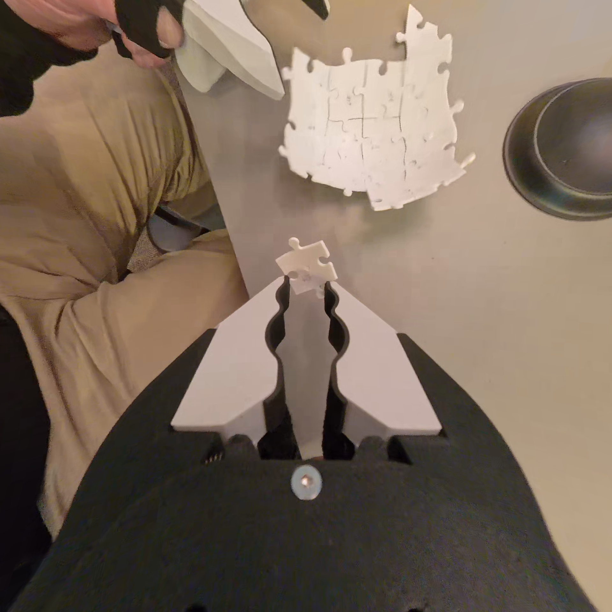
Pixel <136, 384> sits 22.2 centimeters from the camera.
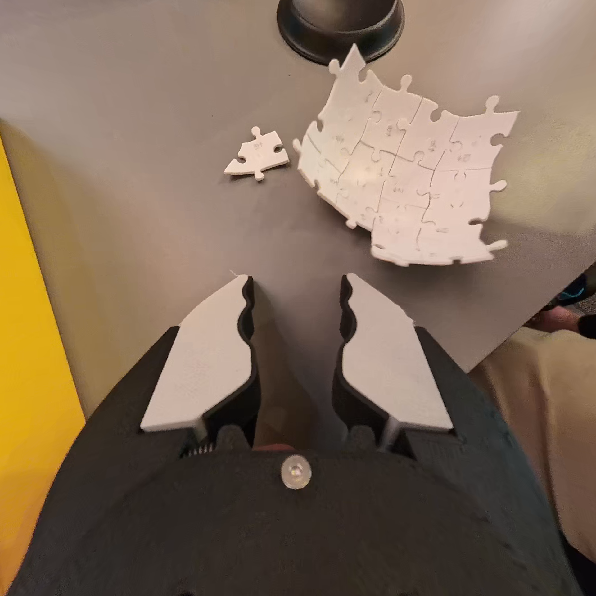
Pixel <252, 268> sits 14.7 centimeters from the camera.
